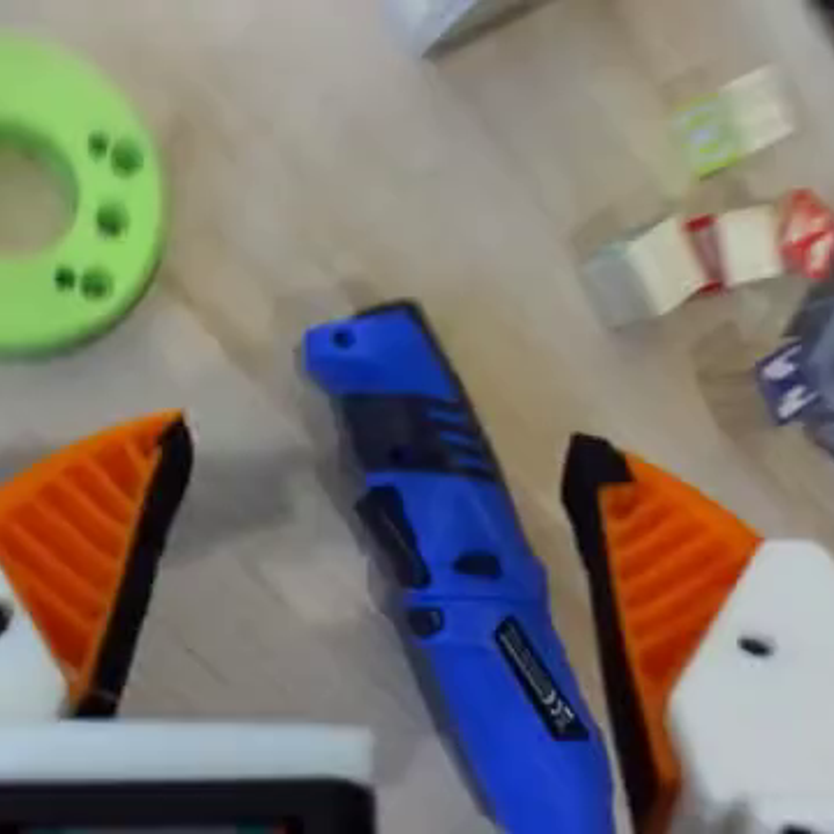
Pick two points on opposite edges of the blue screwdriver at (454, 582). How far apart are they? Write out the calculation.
Real span ~ 4.3 cm
Opposite edges: (399, 603), (534, 554)
Span in pixels = sqrt((534 - 399)**2 + (603 - 554)**2) = 144 px
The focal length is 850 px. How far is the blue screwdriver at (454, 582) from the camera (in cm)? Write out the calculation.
Depth = focal length * real span / span in pixels = 850 * 4.3 / 144 = 25.4 cm
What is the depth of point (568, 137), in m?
0.336
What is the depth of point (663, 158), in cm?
35.5
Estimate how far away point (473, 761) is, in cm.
26.0
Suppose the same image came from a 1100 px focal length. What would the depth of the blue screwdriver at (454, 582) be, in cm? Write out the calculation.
Depth = focal length * real span / span in pixels = 1100 * 4.3 / 144 = 32.8 cm
